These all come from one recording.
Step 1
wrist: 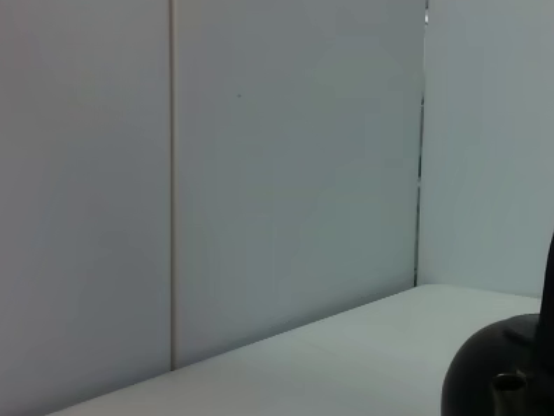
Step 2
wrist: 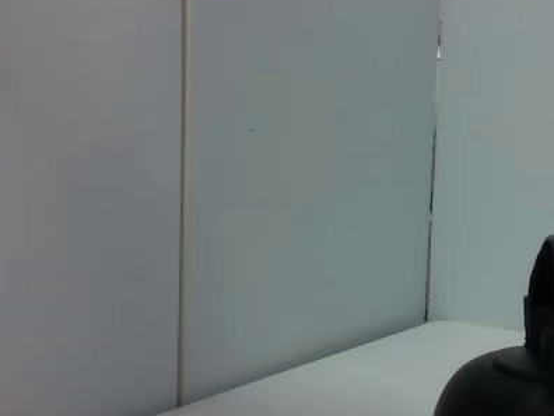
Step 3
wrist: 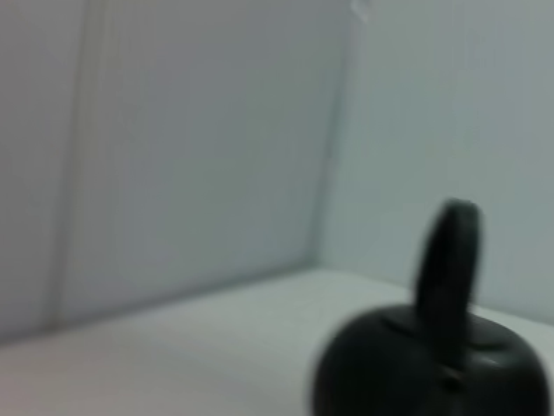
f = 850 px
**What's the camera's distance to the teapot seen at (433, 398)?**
About 15.3 inches.

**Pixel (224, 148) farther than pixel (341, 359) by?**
It's 14.4 inches farther away.

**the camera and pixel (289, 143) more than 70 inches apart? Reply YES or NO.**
NO.

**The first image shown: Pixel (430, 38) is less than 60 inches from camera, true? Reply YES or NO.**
YES.

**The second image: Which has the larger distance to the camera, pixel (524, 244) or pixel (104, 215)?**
Pixel (524, 244) sits farther back.

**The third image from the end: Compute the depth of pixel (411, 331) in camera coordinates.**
That's 30.6 inches.

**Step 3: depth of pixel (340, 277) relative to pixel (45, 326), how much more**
Depth difference is 11.1 inches.

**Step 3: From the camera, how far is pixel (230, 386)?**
Close to 21.5 inches.

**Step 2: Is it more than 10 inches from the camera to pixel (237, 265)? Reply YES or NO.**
YES.

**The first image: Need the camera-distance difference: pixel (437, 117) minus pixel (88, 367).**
by 13.9 inches

